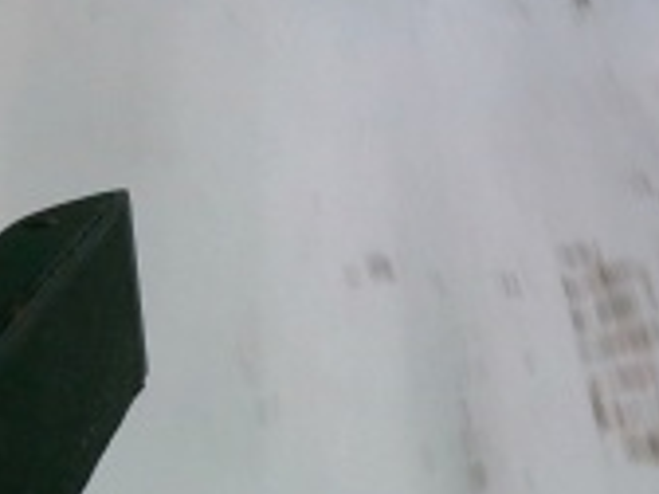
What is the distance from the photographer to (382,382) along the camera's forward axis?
273 millimetres

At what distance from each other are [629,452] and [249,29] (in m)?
0.211

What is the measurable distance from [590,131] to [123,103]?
176mm

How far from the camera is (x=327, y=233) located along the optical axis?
298 millimetres

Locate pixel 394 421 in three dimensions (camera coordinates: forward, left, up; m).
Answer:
(0.267, -0.021, -0.054)

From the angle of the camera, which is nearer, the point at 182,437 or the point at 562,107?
the point at 182,437

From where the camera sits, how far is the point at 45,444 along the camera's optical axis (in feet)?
0.263

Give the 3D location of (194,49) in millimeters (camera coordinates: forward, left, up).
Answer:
(338, 52, 78)

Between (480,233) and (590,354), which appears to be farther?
(480,233)

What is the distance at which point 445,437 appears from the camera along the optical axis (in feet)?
0.863

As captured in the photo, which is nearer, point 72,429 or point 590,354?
point 72,429

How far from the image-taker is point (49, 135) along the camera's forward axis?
327 millimetres

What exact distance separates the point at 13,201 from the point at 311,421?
13.5 centimetres

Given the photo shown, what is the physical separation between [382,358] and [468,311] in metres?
0.032

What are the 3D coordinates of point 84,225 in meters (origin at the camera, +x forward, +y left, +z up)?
(0.089, 0.024, 0.002)

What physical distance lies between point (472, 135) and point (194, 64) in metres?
0.112

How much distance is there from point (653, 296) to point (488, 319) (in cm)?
5.6

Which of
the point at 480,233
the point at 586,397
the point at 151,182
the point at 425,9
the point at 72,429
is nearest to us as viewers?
the point at 72,429

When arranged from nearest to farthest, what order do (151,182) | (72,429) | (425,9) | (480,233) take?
(72,429), (480,233), (151,182), (425,9)

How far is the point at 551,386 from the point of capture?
266 millimetres

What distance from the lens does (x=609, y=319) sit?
0.274 metres

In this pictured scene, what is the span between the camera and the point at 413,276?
287mm

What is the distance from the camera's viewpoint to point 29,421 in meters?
0.077
